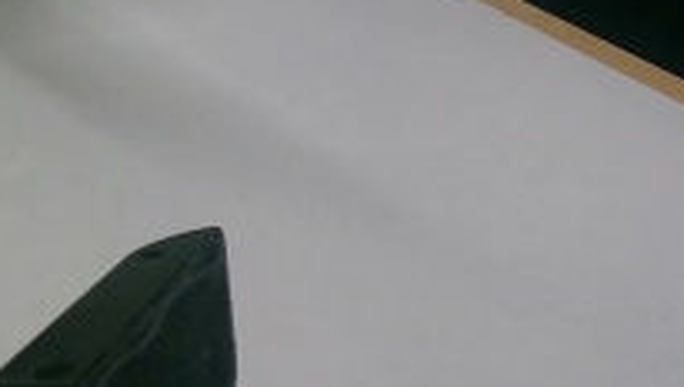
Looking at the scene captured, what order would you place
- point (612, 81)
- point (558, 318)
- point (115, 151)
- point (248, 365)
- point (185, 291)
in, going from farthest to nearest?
point (612, 81), point (115, 151), point (558, 318), point (248, 365), point (185, 291)

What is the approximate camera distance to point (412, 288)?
24.6cm

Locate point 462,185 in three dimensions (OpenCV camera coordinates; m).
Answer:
(0.051, -0.003, 0.304)

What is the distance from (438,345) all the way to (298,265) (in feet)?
0.18

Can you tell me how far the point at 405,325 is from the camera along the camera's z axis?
231 millimetres

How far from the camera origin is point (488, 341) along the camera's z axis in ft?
0.76

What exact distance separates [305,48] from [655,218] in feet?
0.63

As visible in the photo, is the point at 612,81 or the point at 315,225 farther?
the point at 612,81

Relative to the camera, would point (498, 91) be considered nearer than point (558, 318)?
No

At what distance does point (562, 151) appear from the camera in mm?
343

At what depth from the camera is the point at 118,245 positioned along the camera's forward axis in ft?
0.79

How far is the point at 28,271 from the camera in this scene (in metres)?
0.23

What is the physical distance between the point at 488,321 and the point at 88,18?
240mm

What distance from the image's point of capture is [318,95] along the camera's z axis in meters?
0.34

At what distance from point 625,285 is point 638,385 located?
0.05 m

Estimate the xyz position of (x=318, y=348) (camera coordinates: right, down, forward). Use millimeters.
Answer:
(-6, 46, 218)

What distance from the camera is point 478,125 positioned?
35.0 centimetres

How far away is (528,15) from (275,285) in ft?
1.28

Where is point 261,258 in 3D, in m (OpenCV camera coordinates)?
(-0.025, 0.022, 0.246)

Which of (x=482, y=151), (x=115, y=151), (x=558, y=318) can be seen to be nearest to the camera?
(x=558, y=318)

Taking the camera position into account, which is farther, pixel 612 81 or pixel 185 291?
pixel 612 81

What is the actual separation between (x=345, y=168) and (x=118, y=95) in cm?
9.7

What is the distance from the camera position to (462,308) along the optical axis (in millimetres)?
243
